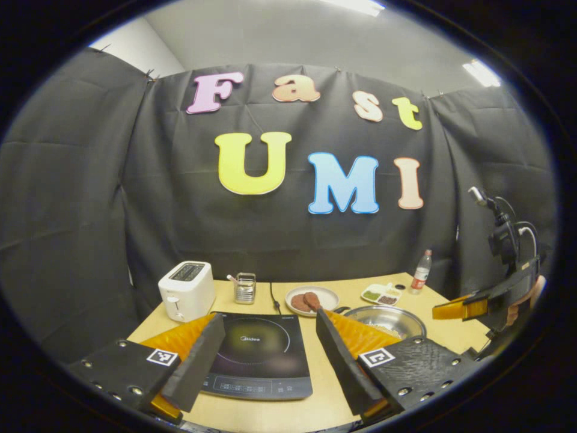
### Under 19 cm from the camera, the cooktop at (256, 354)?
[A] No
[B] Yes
[A] No

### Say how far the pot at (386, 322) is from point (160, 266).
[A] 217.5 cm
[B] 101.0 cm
[B] 101.0 cm

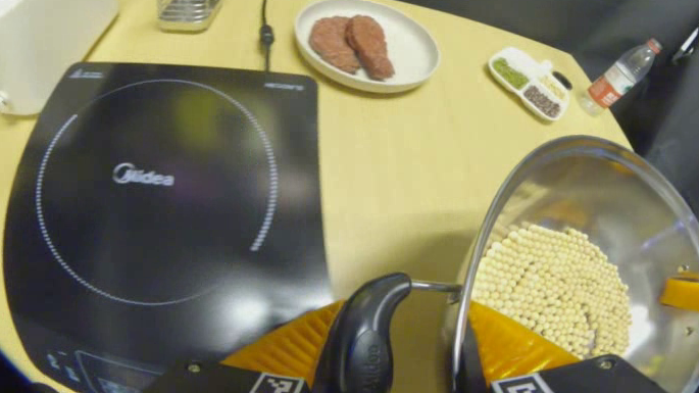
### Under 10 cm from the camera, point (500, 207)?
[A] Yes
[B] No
[B] No

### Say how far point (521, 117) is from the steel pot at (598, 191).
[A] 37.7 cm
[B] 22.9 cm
[B] 22.9 cm

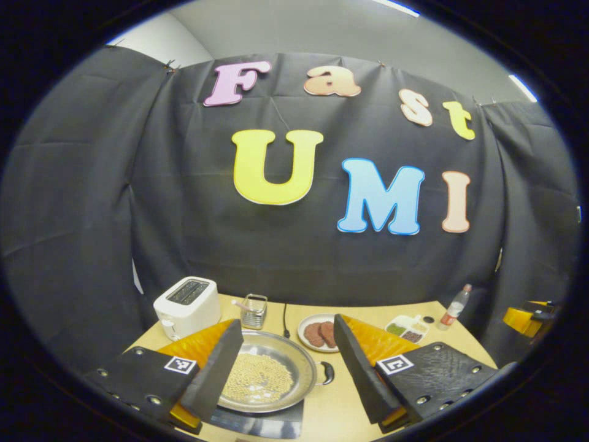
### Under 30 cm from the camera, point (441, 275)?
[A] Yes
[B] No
[B] No

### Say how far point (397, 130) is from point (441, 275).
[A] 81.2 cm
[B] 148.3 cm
[A] 81.2 cm

